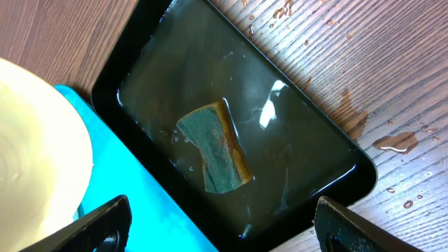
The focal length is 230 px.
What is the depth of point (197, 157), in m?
0.280
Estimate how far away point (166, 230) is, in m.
0.334
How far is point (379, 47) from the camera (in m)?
0.189
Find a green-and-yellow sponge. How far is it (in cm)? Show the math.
Position in the image: (213, 155)
Endpoints: (198, 108), (234, 189)
Apparent size = √((234 - 198)² + (189 - 108)²) = 89 px
Physical size ≈ 9.5 cm
Distance = focal length × physical size / apparent size = 230 × 9.5 / 89 = 24.6 cm
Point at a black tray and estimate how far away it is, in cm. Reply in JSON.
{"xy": [316, 133], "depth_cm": 22.2}
